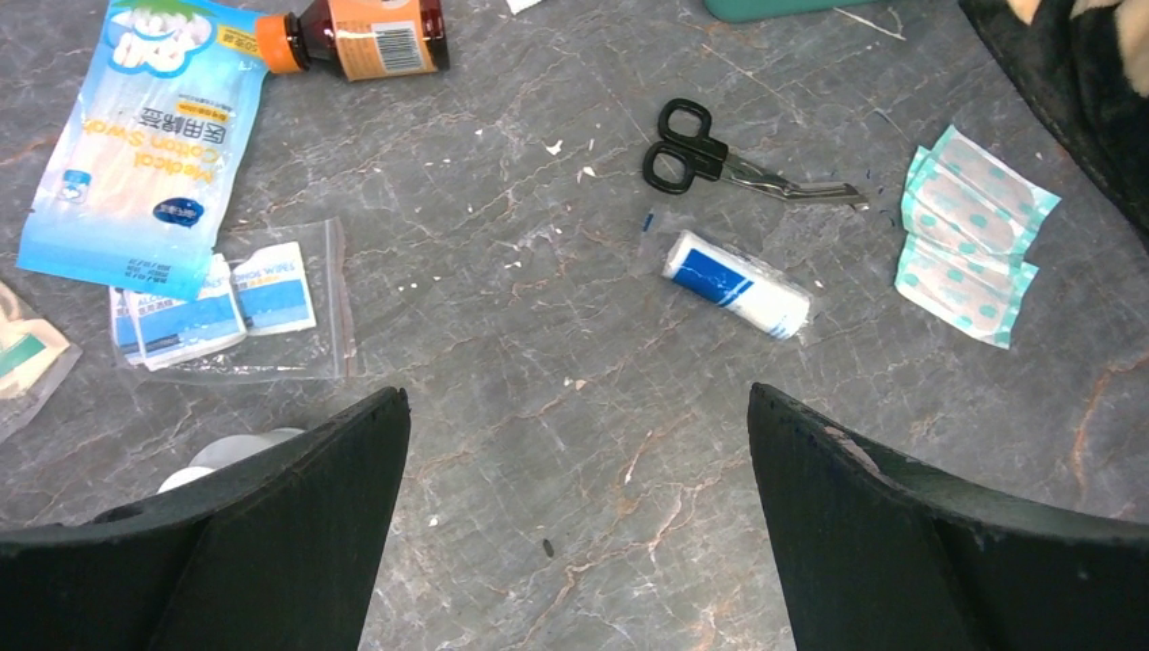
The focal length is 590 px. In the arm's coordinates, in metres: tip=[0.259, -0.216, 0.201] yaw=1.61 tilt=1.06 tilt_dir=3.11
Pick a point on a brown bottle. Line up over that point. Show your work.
Brown bottle: pixel (377, 40)
Spot straight below the gripper: (539, 417)
Error right in the image ≈ -0.091 m
Error up in the image ≈ 0.200 m
Image right, in the arm's axes = (cos(yaw), sin(yaw)) = (cos(1.61), sin(1.61)) = (-0.039, 0.999)
Image up, in the arm's axes = (-sin(yaw), cos(yaw)) = (-0.999, -0.039)
Move = error right × image right + error up × image up = -0.091 × (-0.039, 0.999) + 0.200 × (-0.999, -0.039) = (-0.196, -0.099) m
New position = tip + move = (0.259, -0.216) + (-0.196, -0.099) = (0.063, -0.315) m
Distance to move = √((-0.196)² + (-0.099)²) = 0.220 m
Already lined up (within 0.02 m)? 0.220 ≥ 0.02, so no
